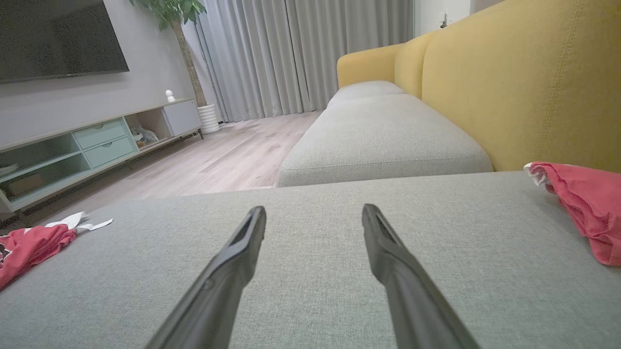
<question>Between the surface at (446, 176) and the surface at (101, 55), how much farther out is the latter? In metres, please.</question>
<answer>1.69 m</answer>
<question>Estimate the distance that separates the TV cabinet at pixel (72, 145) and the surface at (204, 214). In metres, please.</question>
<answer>2.09 m</answer>
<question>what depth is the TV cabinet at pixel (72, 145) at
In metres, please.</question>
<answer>1.71 m</answer>
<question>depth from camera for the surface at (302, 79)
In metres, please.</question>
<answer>3.52 m</answer>
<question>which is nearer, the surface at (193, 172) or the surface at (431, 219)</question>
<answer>the surface at (431, 219)</answer>
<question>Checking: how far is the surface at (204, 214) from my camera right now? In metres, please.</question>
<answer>0.41 m</answer>
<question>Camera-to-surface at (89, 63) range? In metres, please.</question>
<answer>2.01 m</answer>
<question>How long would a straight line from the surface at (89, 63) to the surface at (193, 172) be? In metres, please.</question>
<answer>1.42 m</answer>
